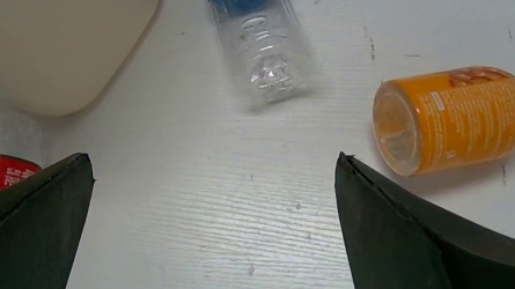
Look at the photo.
If you cut the photo in half but wanted to keep the red-labelled bottle at (4, 154), which half would you keep, right or left? -> left
Suppose a coordinate system puts the red-labelled bottle at (4, 154) at a lower x than the orange bottle at (461, 117). Toward which image side, right or left, does x increase? -> right
Which of the blue-labelled bottle at (263, 39) or the orange bottle at (461, 117) sits with a smaller gap to the image's lower border? -> the orange bottle
Does a band rising from the image's bottom edge touch the orange bottle at (461, 117) before it touches the blue-labelled bottle at (263, 39)? -> yes
